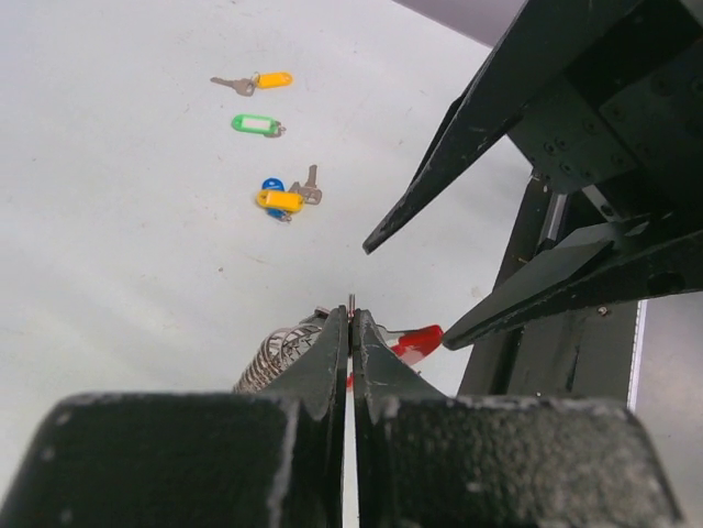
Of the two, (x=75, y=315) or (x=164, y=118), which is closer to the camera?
(x=75, y=315)

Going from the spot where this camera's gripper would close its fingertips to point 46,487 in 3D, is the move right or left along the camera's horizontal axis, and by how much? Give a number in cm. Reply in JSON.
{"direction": "left", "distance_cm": 2.0}

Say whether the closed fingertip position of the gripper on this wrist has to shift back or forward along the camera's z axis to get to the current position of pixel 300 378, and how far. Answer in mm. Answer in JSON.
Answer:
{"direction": "back", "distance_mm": 62}

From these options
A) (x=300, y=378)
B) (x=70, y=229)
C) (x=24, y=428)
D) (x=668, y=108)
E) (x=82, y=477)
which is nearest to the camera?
(x=82, y=477)

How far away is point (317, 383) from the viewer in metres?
0.09

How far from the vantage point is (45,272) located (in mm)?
370

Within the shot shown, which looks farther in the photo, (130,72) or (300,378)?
(130,72)

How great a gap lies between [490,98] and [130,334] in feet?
1.13

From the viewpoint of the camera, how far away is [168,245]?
0.40 meters

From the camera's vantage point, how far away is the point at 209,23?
1.823ft

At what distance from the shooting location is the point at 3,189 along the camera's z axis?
397 mm

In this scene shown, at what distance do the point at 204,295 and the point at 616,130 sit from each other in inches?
13.51

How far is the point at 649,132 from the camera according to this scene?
0.413ft

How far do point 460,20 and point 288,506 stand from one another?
0.81 metres

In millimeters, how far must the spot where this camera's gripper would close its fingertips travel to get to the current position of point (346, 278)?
276

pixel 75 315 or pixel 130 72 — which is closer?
pixel 75 315

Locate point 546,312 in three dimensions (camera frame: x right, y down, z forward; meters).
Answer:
(0.066, 0.016, 0.147)

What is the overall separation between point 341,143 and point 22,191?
0.32 meters

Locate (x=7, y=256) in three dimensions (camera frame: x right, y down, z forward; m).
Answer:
(-0.303, -0.009, 0.370)

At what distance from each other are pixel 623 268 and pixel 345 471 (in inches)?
4.06

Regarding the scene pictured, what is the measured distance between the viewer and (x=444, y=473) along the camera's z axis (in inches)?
1.22

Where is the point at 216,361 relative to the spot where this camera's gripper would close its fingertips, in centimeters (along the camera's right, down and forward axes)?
(-11.6, 6.2, 21.5)

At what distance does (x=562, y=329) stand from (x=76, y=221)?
1.613 ft

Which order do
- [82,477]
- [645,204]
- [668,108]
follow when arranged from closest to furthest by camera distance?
[82,477]
[668,108]
[645,204]

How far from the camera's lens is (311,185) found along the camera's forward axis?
466mm

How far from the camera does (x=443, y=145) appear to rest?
0.462 ft

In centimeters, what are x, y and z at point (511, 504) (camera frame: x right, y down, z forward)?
(1.1, 1.7, 3.0)
